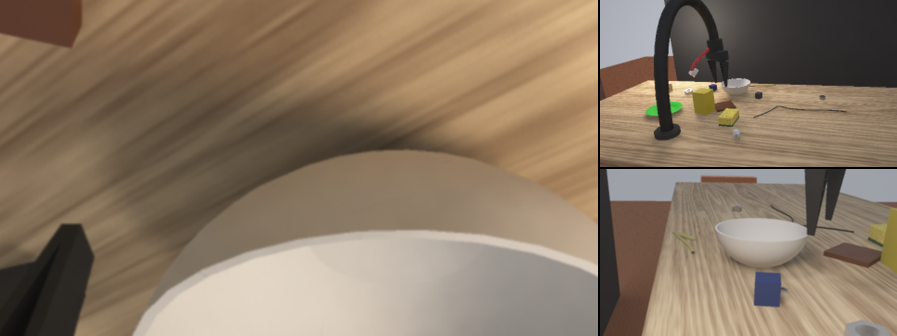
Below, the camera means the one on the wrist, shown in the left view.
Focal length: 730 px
In camera coordinates, the bowl has a depth of 0.281 meters.
To center on the bowl, the arm must translate right.
